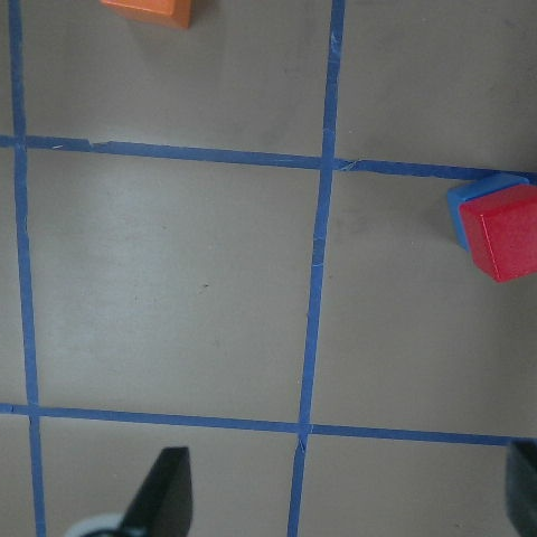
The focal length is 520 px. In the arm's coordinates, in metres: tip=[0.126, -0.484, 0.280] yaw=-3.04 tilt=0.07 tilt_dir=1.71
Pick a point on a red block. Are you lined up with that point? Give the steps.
Red block: at (511, 224)
Spot straight below the gripper: (320, 275)
Gap right in the picture ≈ 0.123 m
Gap up in the picture ≈ 0.050 m
Picture right, in the arm's axes = (cos(yaw), sin(yaw)) = (cos(-3.04), sin(-3.04)) = (-0.995, -0.101)
Picture up, in the arm's axes = (-sin(yaw), cos(yaw)) = (0.101, -0.995)
Move = gap right × picture right + gap up × picture up = 0.123 × (-0.995, -0.101) + 0.050 × (0.101, -0.995) = (-0.117, -0.062) m
Goal = tip + move = (0.126, -0.484) + (-0.117, -0.062) = (0.009, -0.546) m
Distance to move = √((-0.117)² + (-0.062)²) = 0.132 m
Lined up (within 0.02 m)? 0.132 ≥ 0.02, so no
